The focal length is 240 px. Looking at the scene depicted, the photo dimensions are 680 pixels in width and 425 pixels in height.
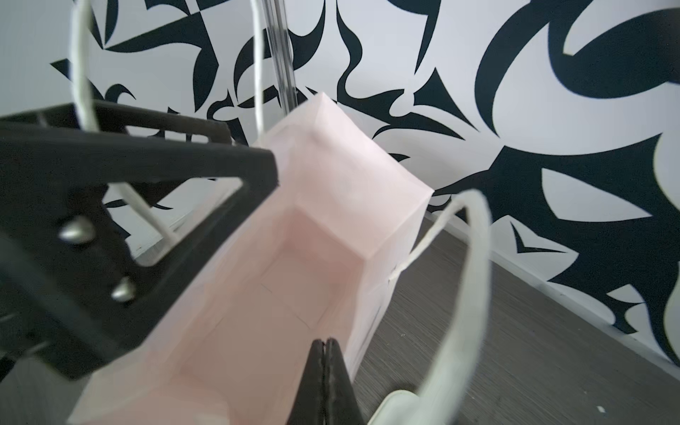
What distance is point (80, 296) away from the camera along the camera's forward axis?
2.64 inches

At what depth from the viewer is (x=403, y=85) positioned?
0.412 meters

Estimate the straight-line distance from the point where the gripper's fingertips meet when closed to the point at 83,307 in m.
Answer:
0.077

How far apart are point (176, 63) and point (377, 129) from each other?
1.309 feet

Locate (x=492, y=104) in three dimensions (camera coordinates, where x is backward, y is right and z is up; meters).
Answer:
(-0.338, 0.238, 0.147)

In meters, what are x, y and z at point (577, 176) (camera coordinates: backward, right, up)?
(-0.319, 0.339, 0.047)

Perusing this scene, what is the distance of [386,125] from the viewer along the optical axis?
1.592ft

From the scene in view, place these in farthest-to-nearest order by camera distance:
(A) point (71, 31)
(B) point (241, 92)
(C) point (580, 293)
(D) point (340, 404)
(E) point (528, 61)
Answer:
1. (B) point (241, 92)
2. (C) point (580, 293)
3. (A) point (71, 31)
4. (E) point (528, 61)
5. (D) point (340, 404)

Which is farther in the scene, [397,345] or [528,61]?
[397,345]

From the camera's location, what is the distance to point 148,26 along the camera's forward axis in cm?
38.0

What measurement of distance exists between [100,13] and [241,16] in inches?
8.84

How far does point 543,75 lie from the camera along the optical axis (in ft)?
0.937

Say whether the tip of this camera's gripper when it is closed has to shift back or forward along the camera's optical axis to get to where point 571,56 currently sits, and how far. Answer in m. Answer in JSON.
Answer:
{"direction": "forward", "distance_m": 0.167}

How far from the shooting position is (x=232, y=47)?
0.486 m

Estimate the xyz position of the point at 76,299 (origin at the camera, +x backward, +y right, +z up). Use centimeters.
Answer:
(-6.7, -7.0, -2.2)

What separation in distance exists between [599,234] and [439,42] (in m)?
0.342

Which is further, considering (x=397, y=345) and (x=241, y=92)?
(x=241, y=92)

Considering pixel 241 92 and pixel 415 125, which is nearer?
pixel 415 125

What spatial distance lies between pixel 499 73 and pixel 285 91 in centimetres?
46.4

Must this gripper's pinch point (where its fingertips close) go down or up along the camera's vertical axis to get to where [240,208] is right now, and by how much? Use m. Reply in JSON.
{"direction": "up", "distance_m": 0.053}

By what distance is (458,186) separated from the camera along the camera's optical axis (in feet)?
1.475

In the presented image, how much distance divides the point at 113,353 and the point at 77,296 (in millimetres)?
23

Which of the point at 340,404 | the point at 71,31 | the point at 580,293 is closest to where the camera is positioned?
the point at 340,404

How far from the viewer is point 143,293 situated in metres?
0.079

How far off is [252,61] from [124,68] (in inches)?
9.39

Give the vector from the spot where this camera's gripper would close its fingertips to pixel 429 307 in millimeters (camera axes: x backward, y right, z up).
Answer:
(-307, 177, -98)

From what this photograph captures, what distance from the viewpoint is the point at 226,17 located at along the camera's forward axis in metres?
0.451
